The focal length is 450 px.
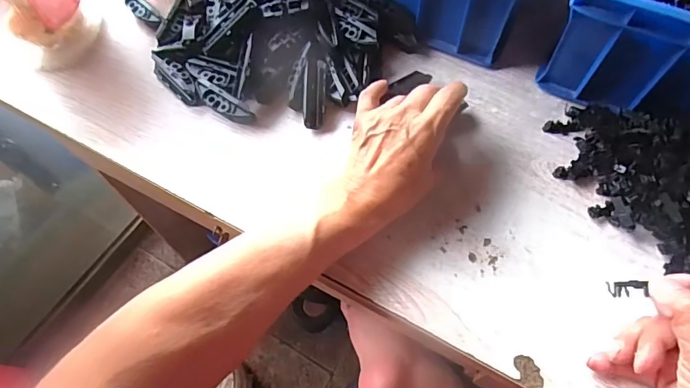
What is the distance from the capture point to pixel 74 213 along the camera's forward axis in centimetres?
121.4

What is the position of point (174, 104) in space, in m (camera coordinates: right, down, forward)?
(-0.178, -0.094, 0.469)

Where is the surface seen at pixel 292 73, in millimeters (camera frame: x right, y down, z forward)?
(-53, -123, 454)

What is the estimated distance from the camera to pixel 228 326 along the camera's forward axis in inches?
11.97

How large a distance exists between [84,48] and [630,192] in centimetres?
57.1

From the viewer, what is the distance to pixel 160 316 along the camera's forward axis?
0.288m

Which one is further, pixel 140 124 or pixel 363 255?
pixel 140 124

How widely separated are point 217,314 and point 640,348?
11.60 inches

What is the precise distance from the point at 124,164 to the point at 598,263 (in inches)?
16.99

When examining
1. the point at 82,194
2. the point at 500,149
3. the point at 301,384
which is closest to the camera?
the point at 500,149

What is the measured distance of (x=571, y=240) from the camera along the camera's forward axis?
39.1 cm

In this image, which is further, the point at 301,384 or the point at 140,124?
the point at 301,384

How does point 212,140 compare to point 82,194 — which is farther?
point 82,194

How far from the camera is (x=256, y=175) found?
0.429m

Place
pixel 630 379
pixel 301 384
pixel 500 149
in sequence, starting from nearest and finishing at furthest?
pixel 630 379
pixel 500 149
pixel 301 384

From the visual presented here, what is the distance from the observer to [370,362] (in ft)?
1.754

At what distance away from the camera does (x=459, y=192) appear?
411 millimetres

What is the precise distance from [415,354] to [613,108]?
0.336 meters

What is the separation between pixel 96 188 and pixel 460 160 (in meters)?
1.110

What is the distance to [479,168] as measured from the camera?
42.4cm

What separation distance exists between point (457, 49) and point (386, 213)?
221 mm

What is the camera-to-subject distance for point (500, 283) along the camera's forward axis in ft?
1.229

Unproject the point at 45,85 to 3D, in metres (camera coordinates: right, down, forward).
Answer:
(-0.321, -0.116, 0.479)
